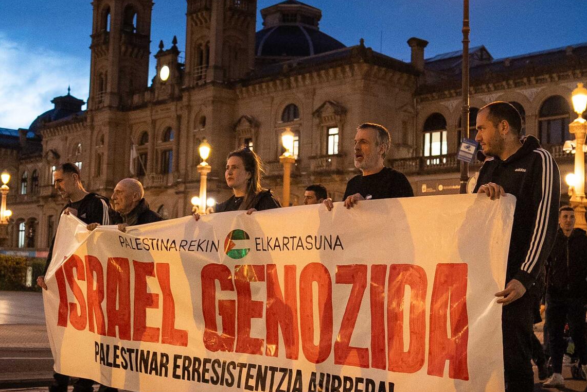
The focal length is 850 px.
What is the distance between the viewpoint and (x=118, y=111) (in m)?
59.8

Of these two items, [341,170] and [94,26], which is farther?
[94,26]

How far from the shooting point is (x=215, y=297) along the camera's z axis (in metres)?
6.58

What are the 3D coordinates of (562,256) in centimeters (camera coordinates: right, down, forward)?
(303, 68, 952)

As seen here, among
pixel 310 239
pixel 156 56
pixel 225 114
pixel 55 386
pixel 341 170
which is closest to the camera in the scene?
pixel 310 239

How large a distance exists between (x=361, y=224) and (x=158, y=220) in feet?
7.96

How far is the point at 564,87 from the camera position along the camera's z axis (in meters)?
36.6

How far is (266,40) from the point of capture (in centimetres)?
5775

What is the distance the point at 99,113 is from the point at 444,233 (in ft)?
190

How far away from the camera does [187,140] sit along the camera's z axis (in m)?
52.0

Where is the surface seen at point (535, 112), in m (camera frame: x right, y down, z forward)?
(10.83, -3.72, 37.58)

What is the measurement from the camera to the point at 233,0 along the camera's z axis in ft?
169

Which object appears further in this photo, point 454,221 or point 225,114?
point 225,114

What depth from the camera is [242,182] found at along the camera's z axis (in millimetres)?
6805

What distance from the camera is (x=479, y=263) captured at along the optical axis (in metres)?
5.10

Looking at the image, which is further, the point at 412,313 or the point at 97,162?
the point at 97,162

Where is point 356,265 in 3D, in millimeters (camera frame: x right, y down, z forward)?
(426, 466, 5733)

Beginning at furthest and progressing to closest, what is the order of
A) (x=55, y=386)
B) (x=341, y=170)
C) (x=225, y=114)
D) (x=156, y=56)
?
(x=156, y=56)
(x=225, y=114)
(x=341, y=170)
(x=55, y=386)

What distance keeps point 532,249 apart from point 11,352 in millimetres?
8907

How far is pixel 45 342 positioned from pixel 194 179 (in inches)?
1462

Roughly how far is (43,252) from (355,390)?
175ft

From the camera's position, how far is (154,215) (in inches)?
306

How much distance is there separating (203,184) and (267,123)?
74.0 feet
